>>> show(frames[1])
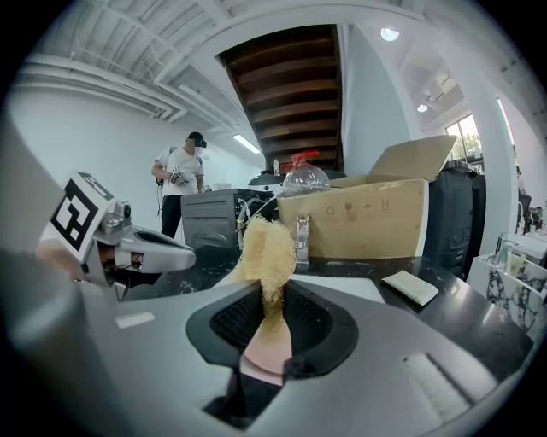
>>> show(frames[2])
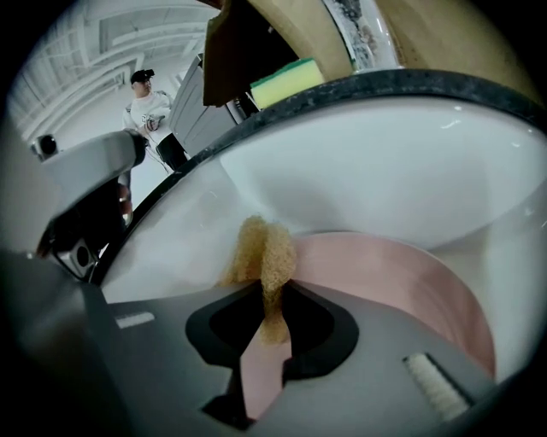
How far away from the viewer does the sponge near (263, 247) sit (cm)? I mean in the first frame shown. about 9.7 centimeters
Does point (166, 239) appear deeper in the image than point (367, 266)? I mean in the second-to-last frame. no
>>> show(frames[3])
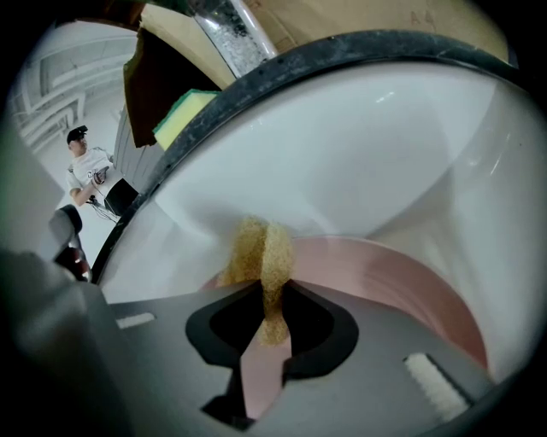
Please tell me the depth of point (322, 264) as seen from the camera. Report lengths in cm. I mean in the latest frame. about 11.4 centimeters
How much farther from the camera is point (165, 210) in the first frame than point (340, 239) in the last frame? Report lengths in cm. 101.3 centimeters
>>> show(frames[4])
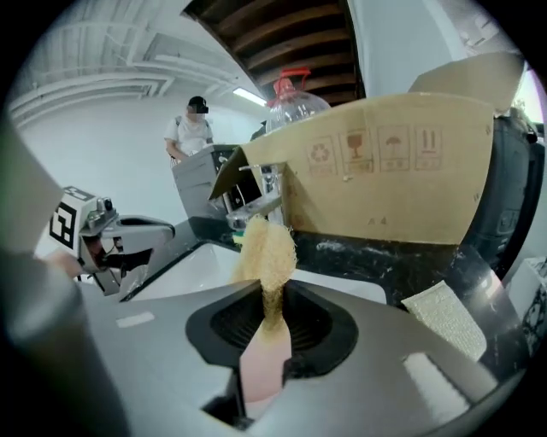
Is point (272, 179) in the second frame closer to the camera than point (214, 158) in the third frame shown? no
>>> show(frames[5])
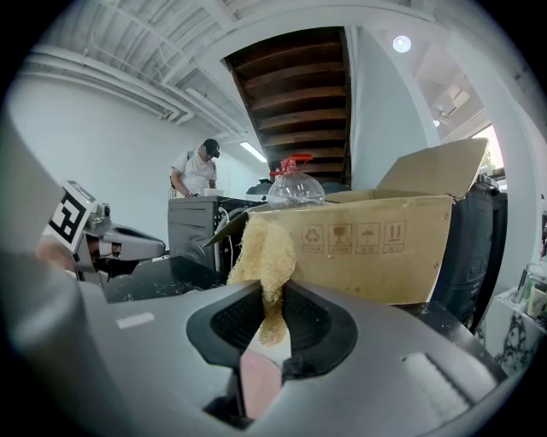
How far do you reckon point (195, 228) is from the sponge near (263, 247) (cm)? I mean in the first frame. about 91.1 centimeters
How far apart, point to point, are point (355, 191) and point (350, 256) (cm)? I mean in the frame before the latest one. about 12.1 centimeters
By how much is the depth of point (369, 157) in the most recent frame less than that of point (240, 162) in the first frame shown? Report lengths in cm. 264.1 centimeters
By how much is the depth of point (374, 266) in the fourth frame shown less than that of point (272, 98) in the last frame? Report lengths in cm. 107.2 centimeters
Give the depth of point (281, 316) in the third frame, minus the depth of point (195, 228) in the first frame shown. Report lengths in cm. -72.8 centimeters
